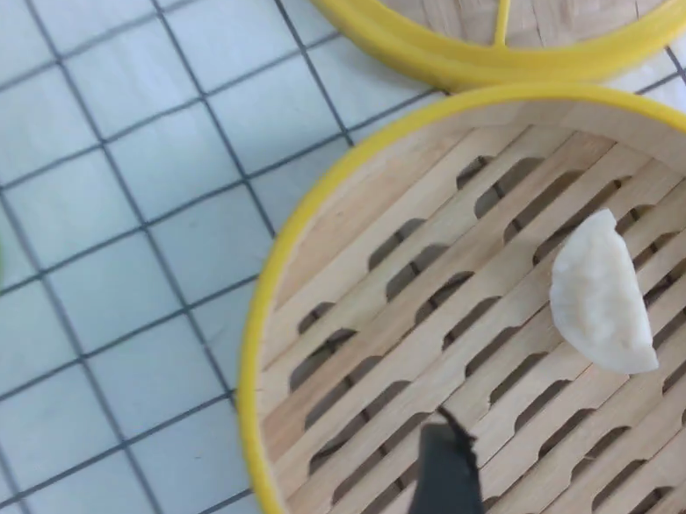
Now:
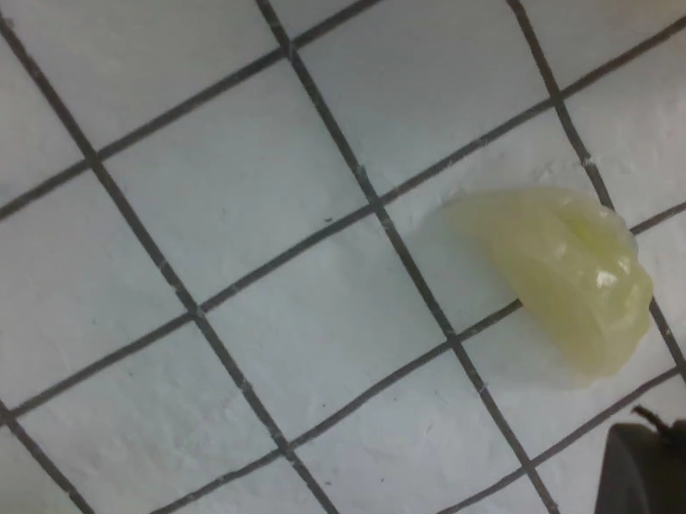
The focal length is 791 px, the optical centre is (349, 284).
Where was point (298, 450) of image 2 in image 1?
out of view
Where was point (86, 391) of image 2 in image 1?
out of view
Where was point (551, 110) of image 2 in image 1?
out of view
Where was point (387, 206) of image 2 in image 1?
out of view
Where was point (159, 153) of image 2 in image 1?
out of view
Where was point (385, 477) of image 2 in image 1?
out of view
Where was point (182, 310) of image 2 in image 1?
out of view
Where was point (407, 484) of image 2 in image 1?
out of view
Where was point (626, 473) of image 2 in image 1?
on the gripper
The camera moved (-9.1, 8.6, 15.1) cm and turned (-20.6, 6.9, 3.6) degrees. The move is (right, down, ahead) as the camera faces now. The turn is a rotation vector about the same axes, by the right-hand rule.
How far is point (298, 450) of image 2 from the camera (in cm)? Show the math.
Match in image 1: out of view, so can't triangulate
Depth by eye ≈ 19.2 cm
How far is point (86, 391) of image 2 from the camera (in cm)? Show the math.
Match in image 1: out of view, so can't triangulate
Depth by eye ≈ 18.1 cm
